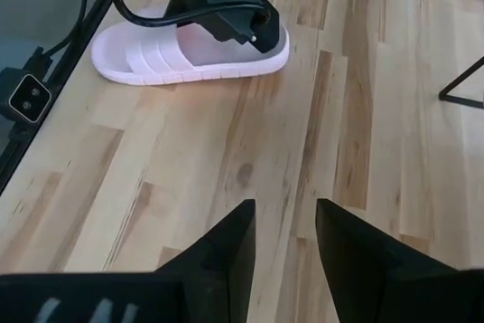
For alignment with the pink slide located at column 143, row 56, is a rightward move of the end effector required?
No.
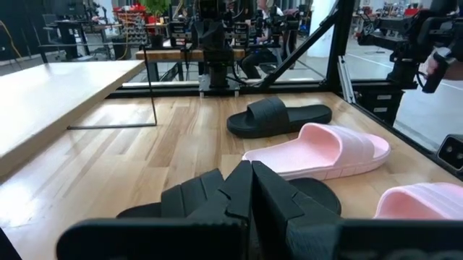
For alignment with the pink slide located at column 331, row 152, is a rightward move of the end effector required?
Yes.
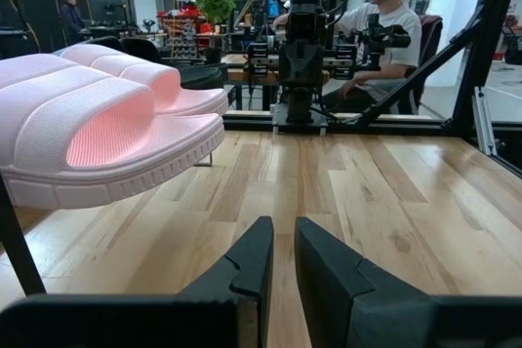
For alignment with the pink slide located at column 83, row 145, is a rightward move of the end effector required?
No.
